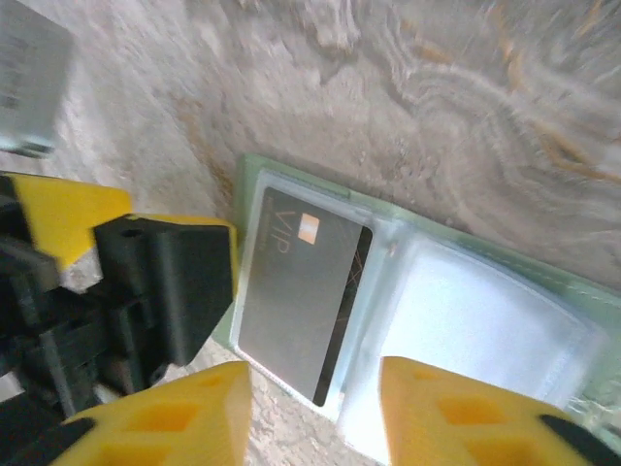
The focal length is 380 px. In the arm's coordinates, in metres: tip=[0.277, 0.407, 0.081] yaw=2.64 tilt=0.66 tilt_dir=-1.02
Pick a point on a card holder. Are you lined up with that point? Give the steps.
Card holder: pixel (485, 320)
Where the gripper would land if lowered straight down: (408, 305)
Gap right in the image ≈ 0.028 m
Gap up in the image ≈ -0.001 m
Image right, in the arm's axes = (cos(yaw), sin(yaw)) = (cos(2.64), sin(2.64)) = (-0.877, 0.481)
Image up, in the arm's axes = (-sin(yaw), cos(yaw)) = (-0.481, -0.877)
Move = gap right × image right + gap up × image up = 0.028 × (-0.877, 0.481) + (-0.001) × (-0.481, -0.877) = (-0.024, 0.014) m
Target = tip + move = (0.277, 0.407) + (-0.024, 0.014) = (0.253, 0.421) m
Length of the move = √((-0.024)² + 0.014²) = 0.028 m
Lined up (within 0.02 m)? 0.028 ≥ 0.02, so no
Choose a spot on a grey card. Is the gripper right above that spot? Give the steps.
Grey card: pixel (295, 291)
Where the gripper would land if lowered straight down: (408, 305)
Gap right in the image ≈ -0.048 m
Gap up in the image ≈ 0.000 m
Image right, in the arm's axes = (cos(yaw), sin(yaw)) = (cos(2.64), sin(2.64)) = (-0.877, 0.481)
Image up, in the arm's axes = (-sin(yaw), cos(yaw)) = (-0.481, -0.877)
Move = gap right × image right + gap up × image up = -0.048 × (-0.877, 0.481) + 0.000 × (-0.481, -0.877) = (0.042, -0.023) m
Target = tip + move = (0.277, 0.407) + (0.042, -0.023) = (0.319, 0.384) m
Length of the move = √(0.042² + (-0.023)²) = 0.048 m
Lined up (within 0.02 m)? 0.048 ≥ 0.02, so no
